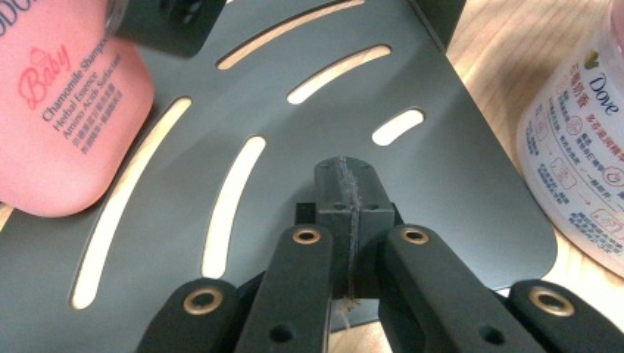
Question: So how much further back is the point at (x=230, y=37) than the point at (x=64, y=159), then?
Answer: 64 mm

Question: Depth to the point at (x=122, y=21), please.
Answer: 82 mm

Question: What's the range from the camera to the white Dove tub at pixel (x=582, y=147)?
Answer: 87 mm

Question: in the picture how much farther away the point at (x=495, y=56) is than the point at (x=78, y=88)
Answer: 55 mm

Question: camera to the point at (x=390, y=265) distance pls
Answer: 66 mm

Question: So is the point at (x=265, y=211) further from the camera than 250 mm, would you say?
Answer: no

